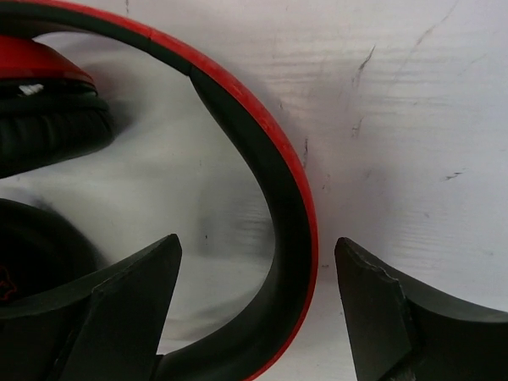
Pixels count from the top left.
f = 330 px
Operator: Going by the picture, should the headphones at x=55, y=118 be shifted left or right to make it less off-centre?
Robot: right
Operator: Mirror this picture across its horizontal midline: is the ear cup at x=49, y=137 now left or right of centre?
Robot: left
Operator: Nudging the headphones at x=55, y=118 so it sits nearer the image's vertical centre line means moving it which way, right or left?
Robot: right
